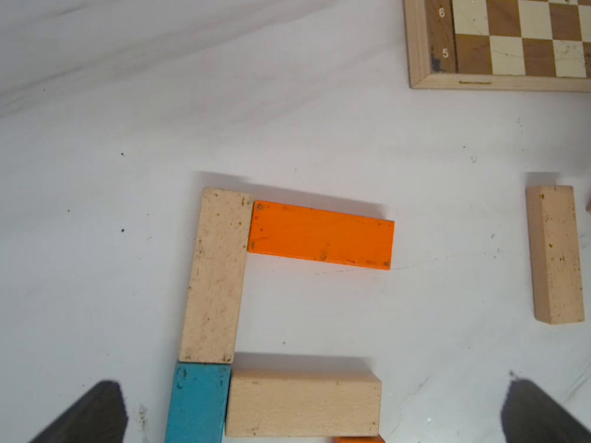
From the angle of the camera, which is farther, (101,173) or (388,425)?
(388,425)

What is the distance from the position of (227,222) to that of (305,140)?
0.071 m

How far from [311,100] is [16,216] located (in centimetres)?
17.8

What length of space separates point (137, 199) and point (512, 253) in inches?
9.94

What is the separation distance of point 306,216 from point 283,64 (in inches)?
3.71

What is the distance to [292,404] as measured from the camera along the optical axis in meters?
0.236

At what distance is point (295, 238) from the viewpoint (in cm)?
23.8

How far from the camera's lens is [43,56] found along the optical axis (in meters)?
0.227

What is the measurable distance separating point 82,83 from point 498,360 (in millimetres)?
313

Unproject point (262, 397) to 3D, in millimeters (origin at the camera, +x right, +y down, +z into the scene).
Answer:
(-17, 90, 233)

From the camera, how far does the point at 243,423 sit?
0.759ft

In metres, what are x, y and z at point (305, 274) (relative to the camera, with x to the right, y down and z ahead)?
(0.007, 0.030, 0.253)

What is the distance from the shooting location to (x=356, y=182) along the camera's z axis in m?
0.260

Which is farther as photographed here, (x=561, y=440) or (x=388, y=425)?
(x=388, y=425)

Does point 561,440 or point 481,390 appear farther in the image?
point 481,390

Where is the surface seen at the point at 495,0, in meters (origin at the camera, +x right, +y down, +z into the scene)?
(0.135, -0.140, 0.249)

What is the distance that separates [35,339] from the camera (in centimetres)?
22.6

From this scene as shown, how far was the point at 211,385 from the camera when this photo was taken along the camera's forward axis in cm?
22.8

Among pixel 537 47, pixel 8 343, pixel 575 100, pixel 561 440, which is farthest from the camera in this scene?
pixel 575 100

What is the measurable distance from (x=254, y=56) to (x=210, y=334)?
159mm

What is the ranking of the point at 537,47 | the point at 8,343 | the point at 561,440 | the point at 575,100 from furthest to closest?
1. the point at 575,100
2. the point at 537,47
3. the point at 8,343
4. the point at 561,440

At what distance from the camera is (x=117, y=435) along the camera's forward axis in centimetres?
10.1

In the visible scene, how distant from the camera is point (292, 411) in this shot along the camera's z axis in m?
0.236
